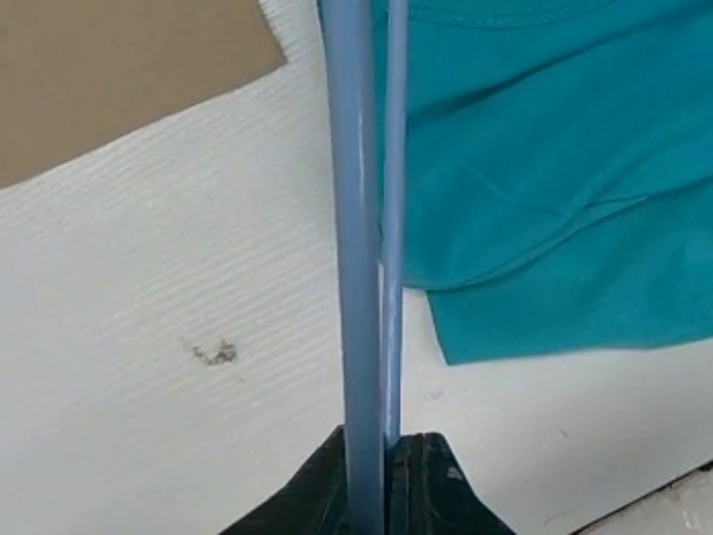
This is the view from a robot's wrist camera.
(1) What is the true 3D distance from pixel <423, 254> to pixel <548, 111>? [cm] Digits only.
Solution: 7
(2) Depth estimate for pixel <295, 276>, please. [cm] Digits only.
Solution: 32
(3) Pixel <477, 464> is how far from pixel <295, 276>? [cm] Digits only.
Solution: 11
